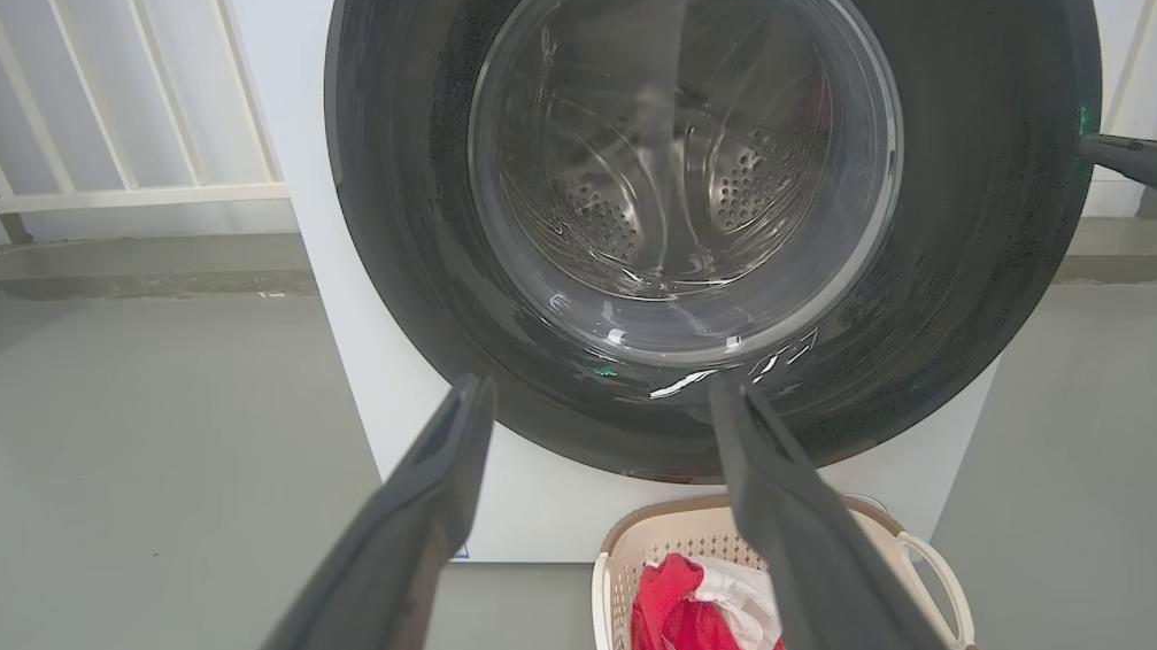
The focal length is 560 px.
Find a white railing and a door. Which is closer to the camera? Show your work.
White railing: pixel (95, 194), depth ≈ 121.5 cm
Door: pixel (969, 125), depth ≈ 35.4 cm
Depths: 35.4 < 121.5
Closer: door
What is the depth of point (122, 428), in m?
0.927
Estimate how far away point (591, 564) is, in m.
0.649
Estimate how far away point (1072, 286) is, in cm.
122.7
